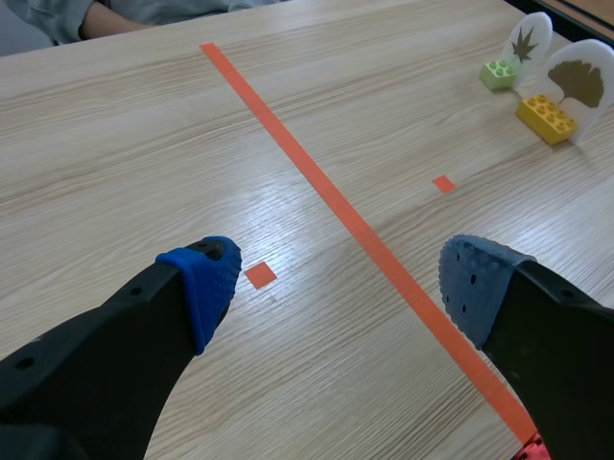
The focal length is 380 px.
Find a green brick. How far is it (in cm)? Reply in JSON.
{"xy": [498, 73], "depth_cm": 45.4}
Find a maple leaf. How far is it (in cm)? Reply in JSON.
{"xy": [524, 45], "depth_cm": 43.8}
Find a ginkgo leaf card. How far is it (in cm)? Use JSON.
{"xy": [582, 85], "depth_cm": 39.6}
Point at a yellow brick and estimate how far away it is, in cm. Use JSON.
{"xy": [546, 117], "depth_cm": 42.4}
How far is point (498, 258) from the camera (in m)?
0.100
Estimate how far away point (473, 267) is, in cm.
11.1
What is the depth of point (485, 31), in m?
0.539
